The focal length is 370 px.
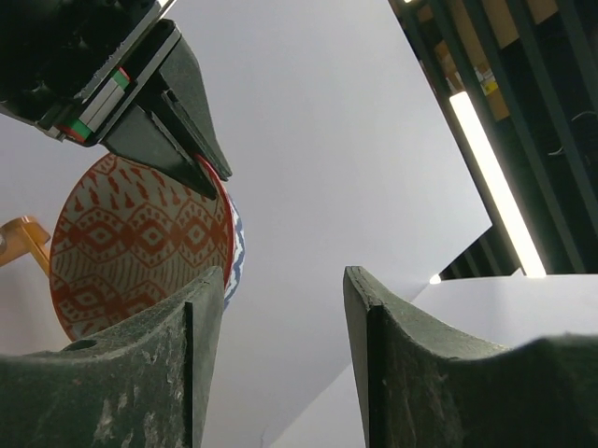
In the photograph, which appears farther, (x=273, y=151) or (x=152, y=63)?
(x=273, y=151)

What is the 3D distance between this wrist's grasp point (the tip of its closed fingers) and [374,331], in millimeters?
64

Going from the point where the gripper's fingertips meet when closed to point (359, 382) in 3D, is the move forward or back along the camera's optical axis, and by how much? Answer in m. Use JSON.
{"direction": "back", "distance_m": 0.035}

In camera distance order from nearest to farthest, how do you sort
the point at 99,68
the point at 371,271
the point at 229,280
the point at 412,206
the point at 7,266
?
the point at 99,68
the point at 229,280
the point at 7,266
the point at 371,271
the point at 412,206

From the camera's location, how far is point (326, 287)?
0.801 metres

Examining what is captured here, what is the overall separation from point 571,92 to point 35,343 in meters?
2.157

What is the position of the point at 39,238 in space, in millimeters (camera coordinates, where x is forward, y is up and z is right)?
(526, -18, -378)

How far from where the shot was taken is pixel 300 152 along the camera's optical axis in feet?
2.624

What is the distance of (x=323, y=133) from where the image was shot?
0.832 m

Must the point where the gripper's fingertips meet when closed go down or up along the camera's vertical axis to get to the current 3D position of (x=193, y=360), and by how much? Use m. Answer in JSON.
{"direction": "down", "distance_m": 0.019}

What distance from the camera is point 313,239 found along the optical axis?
0.797m

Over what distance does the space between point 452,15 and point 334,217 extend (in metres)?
1.874

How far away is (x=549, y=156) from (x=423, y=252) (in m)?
1.384

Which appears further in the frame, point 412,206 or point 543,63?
point 543,63

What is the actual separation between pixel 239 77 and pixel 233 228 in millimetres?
649

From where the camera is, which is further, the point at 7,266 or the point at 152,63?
the point at 7,266

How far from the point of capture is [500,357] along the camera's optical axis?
0.042m

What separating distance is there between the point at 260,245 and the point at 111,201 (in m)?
0.522

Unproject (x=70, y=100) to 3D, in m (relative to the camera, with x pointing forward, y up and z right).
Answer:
(0.129, 0.044, -0.081)

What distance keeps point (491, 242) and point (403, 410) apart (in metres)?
2.632

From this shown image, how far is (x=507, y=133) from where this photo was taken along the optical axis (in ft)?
6.515

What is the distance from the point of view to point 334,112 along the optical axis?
2.783ft

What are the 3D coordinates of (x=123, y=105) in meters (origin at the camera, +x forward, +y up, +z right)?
(0.141, 0.047, -0.069)

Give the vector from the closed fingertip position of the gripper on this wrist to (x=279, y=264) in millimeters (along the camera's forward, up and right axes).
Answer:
(607, -61, -36)

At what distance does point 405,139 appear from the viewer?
3.087 ft

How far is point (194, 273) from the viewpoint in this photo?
21.2 centimetres

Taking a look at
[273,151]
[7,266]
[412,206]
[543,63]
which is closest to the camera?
[7,266]
